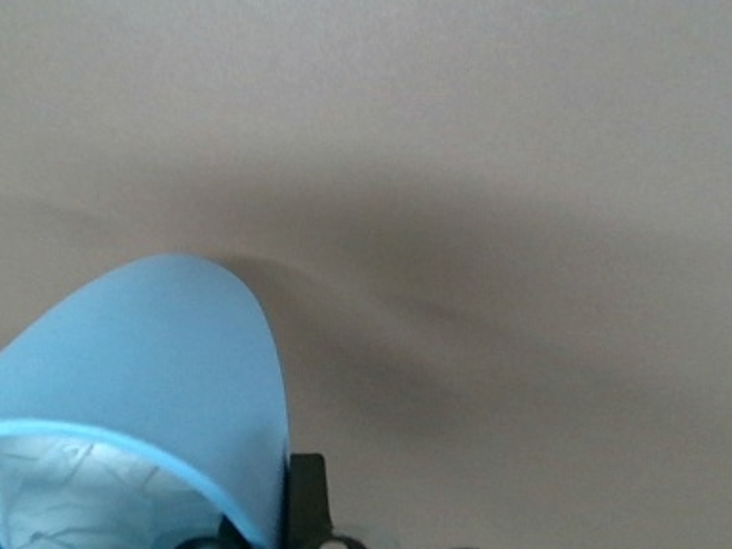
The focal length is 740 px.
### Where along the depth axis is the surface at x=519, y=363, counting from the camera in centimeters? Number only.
28.5

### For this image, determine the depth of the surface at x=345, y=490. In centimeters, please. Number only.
29.9

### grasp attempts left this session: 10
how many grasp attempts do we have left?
10 attempts

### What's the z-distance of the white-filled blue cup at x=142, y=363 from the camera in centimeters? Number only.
13.6

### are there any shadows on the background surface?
Yes, soft dark ones.

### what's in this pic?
A light blue, open-ended cup-like object with a crinkled pale interior next to some black gripper parts, against a plain greyish-beige surface.

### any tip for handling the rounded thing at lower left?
Grip it gently and evenly so the wall doesn't get squashed.

